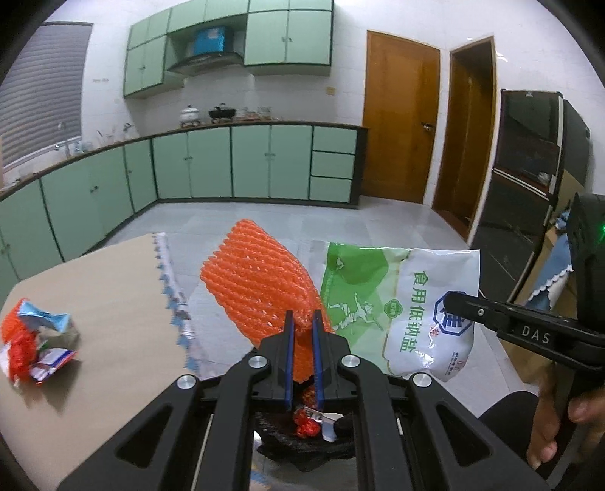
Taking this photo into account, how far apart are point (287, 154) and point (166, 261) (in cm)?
168.8

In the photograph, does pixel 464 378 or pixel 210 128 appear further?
pixel 210 128

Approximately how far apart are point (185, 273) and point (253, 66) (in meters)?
1.798

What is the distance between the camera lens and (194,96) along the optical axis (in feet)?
6.278

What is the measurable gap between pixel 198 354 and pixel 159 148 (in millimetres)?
2347

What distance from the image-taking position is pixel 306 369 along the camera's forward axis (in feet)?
0.387

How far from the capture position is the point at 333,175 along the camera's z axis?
6.179 ft

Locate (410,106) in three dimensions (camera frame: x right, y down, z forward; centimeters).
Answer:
(115.4, -161.2, 188.8)

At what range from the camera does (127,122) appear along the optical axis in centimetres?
172.2

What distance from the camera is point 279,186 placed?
1.964 m

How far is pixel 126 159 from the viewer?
4.786 ft

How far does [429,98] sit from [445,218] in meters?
1.372

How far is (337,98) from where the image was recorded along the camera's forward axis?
6.329 ft

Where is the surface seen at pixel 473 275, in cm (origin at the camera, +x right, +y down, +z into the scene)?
(14.2, 1.5, 15.4)

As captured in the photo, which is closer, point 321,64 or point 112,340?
point 112,340

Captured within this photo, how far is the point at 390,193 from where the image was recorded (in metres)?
2.436

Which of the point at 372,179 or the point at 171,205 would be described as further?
the point at 372,179
